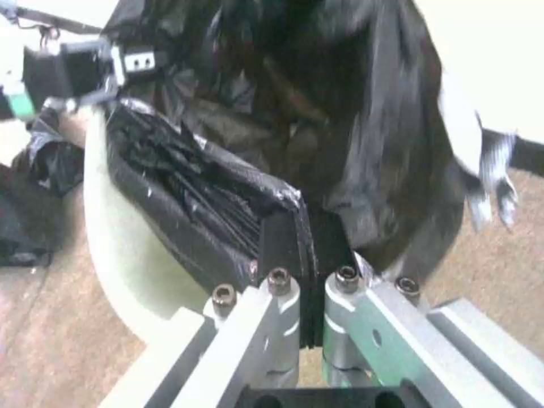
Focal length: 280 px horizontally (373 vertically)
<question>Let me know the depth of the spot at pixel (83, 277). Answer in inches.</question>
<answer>approx. 27.2 in</answer>
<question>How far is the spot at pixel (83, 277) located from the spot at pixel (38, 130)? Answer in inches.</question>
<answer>approx. 14.3 in</answer>
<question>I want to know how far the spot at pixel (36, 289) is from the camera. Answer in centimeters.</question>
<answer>approx. 70.4 cm</answer>
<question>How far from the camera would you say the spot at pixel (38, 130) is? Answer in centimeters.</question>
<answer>approx. 77.5 cm</answer>
